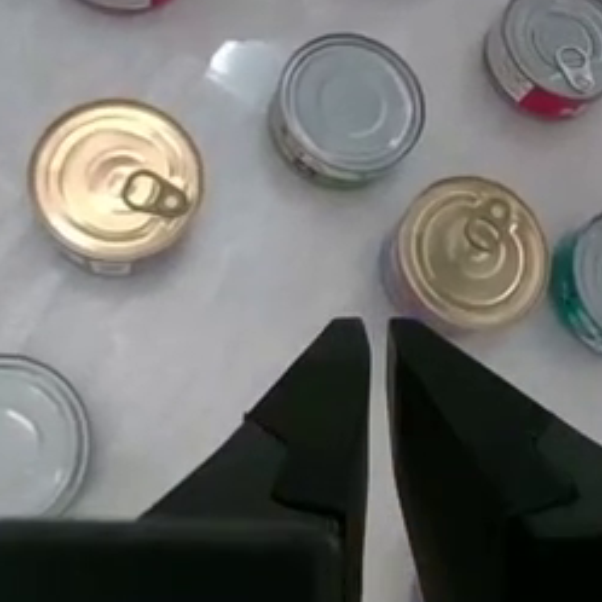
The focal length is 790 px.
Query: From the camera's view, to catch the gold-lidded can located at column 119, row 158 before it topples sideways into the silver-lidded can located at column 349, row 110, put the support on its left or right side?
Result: Right.
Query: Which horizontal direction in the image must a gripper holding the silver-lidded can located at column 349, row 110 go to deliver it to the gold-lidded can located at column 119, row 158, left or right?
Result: Left.
